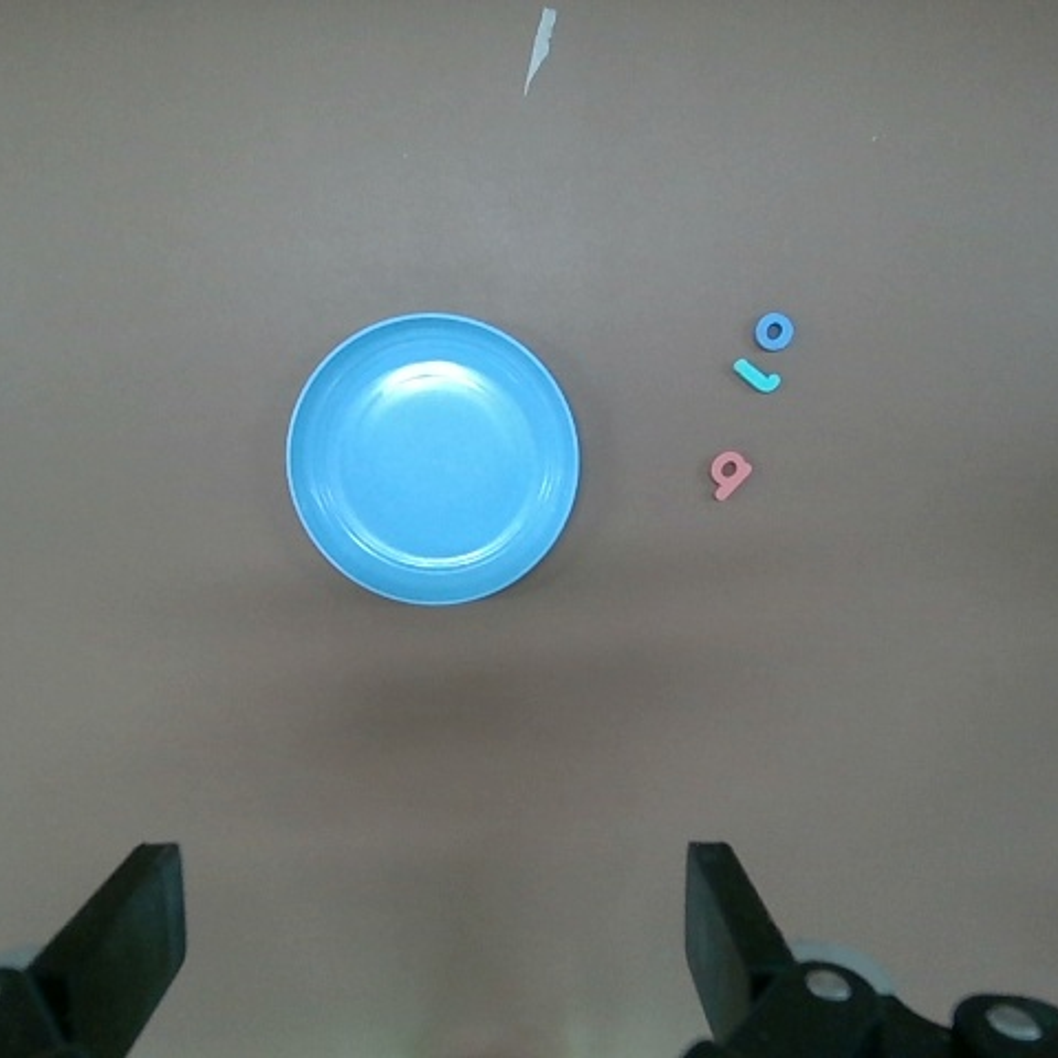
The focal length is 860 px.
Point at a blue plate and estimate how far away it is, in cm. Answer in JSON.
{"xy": [433, 439], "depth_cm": 59.5}
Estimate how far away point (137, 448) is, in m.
0.600
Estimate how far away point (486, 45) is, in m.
0.552
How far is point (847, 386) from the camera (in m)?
0.592
